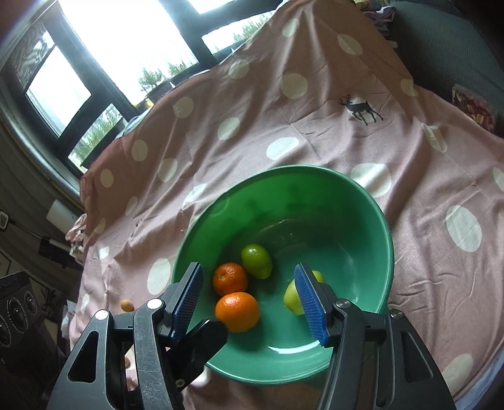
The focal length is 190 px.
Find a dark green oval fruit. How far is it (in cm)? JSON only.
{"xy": [257, 261], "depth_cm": 21.2}
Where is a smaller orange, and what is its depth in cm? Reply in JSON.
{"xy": [230, 278], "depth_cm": 20.8}
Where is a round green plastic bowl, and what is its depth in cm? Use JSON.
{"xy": [372, 208], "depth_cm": 13.0}
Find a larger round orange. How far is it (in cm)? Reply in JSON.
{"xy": [237, 311], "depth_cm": 17.6}
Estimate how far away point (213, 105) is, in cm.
47.7
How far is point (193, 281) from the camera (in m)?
0.097
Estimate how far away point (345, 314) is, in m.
0.066
